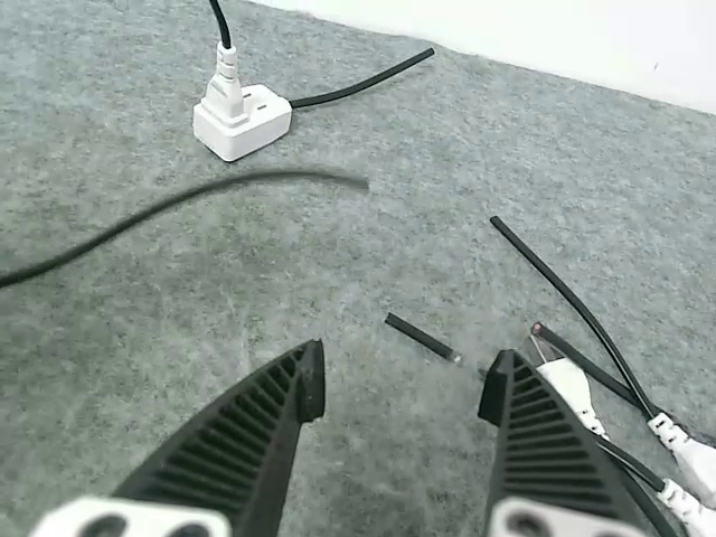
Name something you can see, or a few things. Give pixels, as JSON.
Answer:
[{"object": "short black cord scrap", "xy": [422, 337]}]

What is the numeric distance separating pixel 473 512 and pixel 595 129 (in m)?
0.265

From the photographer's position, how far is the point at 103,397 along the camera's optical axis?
0.180m

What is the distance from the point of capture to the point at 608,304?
24.6cm

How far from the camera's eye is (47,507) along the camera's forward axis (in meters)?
0.158

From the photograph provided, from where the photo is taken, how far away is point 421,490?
0.180 meters

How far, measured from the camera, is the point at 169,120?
267 mm

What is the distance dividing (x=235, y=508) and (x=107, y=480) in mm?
110

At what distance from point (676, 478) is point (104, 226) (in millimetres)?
259

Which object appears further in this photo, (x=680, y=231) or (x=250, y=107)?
(x=680, y=231)

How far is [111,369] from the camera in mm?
186

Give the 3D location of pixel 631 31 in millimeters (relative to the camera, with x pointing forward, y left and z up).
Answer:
(399, -208, 187)

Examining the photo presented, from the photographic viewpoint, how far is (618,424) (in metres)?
0.208

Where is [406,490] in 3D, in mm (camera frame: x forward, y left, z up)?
(179, -14, -78)

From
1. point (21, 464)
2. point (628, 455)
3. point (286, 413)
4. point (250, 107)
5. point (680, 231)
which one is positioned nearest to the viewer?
point (286, 413)

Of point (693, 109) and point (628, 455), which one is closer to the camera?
point (628, 455)

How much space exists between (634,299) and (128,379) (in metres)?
0.231

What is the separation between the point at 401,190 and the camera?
0.267 meters
